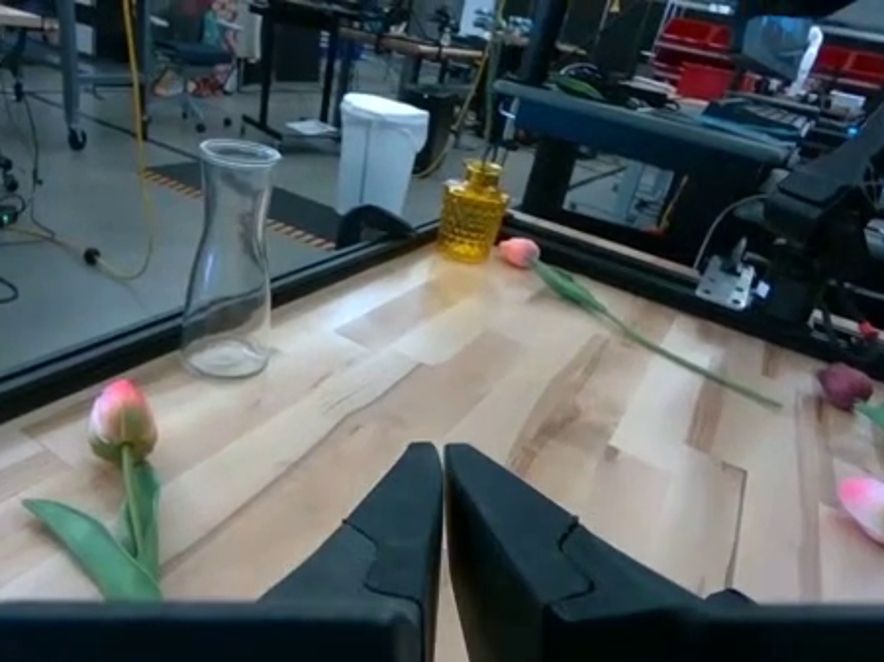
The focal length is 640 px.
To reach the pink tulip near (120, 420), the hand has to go left.
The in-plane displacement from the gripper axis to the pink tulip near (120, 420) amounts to 0.14m left and 0.08m down.
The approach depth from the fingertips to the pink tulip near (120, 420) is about 0.19m.
